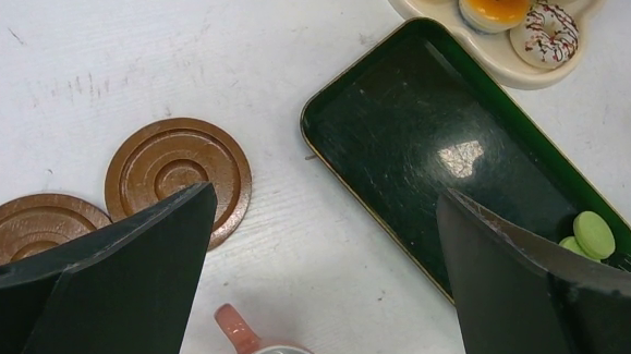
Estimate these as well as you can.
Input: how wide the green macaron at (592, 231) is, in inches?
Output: 1.8 in
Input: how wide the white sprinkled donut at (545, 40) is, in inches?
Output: 2.3 in
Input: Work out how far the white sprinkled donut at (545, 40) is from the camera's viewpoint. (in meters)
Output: 0.420 m
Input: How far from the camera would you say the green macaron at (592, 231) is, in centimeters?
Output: 39.6 cm
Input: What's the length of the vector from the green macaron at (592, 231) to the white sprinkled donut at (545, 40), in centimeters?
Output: 18.8 cm
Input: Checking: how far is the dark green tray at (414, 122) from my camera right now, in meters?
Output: 0.400 m
